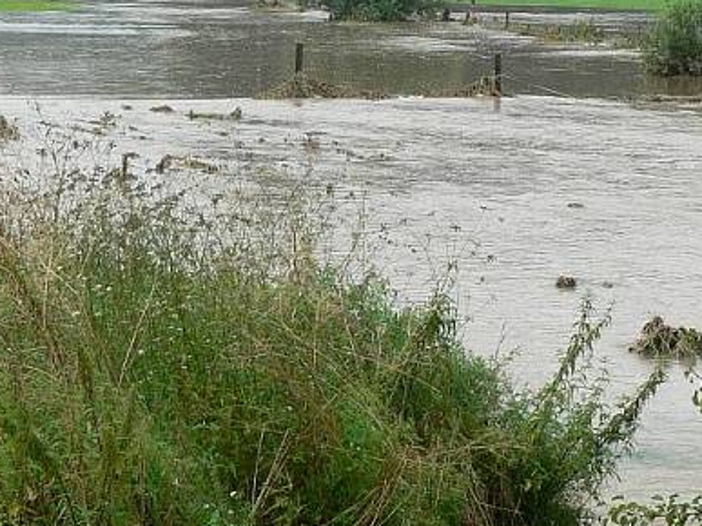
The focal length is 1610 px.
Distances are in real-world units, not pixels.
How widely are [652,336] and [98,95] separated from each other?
77.5 feet

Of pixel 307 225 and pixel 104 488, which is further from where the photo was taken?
pixel 307 225

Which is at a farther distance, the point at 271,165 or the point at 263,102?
the point at 263,102

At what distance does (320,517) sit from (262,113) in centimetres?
2564

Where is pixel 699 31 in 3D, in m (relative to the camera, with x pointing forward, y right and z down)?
(42.41, 9.20, -6.10)

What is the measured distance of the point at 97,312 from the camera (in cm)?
702

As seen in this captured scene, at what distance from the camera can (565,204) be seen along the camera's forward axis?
2068 centimetres

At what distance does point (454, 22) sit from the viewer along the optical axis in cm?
6974

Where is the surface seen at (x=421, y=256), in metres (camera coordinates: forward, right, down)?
(15.86, 0.69, -0.06)

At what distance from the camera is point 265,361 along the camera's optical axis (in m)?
6.71

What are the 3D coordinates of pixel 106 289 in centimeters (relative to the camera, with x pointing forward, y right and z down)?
(711, -108, 12)

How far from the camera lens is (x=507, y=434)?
23.8 feet

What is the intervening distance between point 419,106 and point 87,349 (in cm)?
2839

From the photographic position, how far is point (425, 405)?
24.0 feet

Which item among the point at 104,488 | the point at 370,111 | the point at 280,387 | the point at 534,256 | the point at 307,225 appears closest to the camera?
the point at 104,488

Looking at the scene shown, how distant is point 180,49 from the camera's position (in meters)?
49.9

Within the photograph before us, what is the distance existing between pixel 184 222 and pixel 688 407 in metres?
3.79

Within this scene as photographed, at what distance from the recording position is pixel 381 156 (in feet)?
81.2

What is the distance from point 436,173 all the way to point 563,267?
718 centimetres

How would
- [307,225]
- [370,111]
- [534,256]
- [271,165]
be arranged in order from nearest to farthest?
[307,225], [534,256], [271,165], [370,111]

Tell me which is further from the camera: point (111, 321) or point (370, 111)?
point (370, 111)

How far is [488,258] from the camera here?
16.2 m

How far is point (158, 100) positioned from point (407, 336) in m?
26.8
